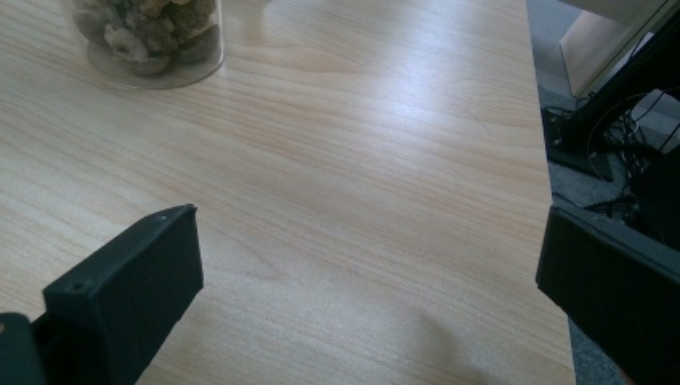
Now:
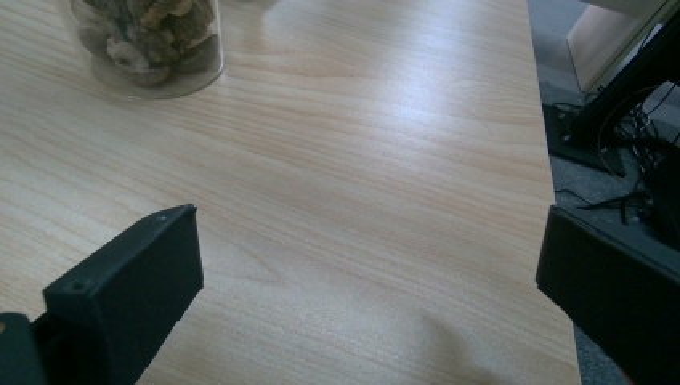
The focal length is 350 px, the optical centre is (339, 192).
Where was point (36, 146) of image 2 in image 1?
[28, 134]
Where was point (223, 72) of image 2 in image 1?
[223, 64]
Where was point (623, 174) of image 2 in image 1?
[610, 178]
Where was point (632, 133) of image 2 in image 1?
[621, 139]
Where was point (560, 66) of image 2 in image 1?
[553, 70]
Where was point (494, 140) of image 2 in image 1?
[494, 141]
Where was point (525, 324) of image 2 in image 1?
[522, 325]
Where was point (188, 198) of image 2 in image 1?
[186, 191]
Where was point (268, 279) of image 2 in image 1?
[267, 276]
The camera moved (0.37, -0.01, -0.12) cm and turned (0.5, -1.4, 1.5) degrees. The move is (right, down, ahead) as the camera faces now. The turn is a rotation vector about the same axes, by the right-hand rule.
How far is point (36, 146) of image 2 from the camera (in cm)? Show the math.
In image 1: (28, 134)
Lens distortion: small
Corrected for the turn = (28, 134) rotated by (-0.5, 1.4, -1.5) degrees = (42, 146)
Disparity in x = 42 - 36 = 6 px, too small to triangulate
Depth by eye ≈ 13.4 cm
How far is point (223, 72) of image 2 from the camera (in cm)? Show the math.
In image 1: (223, 64)
Lens distortion: small
Corrected for the turn = (223, 64) rotated by (-0.5, 1.4, -1.5) degrees = (230, 71)
Disparity in x = 230 - 223 = 7 px, too small to triangulate
Depth by eye ≈ 17.8 cm
